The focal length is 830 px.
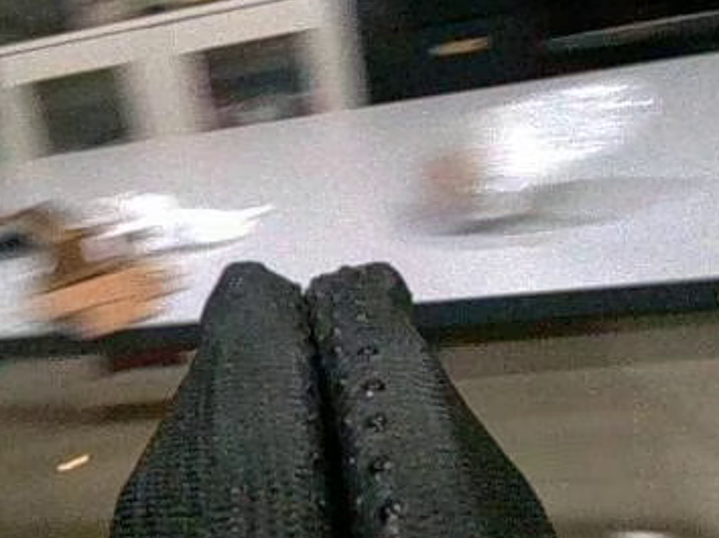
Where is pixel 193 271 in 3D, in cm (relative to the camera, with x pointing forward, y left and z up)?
(58.2, 11.9, -0.1)

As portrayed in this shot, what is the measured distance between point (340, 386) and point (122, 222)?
588mm

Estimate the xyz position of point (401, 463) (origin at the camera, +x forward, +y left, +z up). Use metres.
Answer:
(0.065, -0.003, -0.015)

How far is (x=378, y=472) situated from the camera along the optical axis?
0.210 feet

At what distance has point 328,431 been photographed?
0.07 m

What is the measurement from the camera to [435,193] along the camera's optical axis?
563 mm

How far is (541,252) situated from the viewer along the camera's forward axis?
520 millimetres

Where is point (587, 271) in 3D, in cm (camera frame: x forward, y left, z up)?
(48.4, -12.6, 0.0)

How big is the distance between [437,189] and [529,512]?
19.72 inches

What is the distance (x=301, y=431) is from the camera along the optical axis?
0.221 feet

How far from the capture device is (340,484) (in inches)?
2.60

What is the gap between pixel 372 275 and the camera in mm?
99

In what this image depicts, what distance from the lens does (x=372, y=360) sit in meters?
0.08

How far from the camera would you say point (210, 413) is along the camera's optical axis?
0.221 feet
